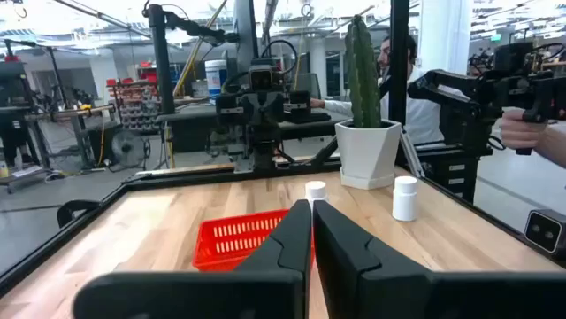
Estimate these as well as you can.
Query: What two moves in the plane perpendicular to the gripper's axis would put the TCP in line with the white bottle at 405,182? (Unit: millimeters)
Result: 189 to the right, then 139 down
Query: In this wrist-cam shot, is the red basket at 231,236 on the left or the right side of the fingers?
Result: left
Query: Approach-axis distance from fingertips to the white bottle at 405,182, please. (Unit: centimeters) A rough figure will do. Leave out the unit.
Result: 34
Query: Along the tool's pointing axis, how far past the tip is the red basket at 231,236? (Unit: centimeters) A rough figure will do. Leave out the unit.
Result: 25
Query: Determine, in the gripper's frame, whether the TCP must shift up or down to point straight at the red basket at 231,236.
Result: down
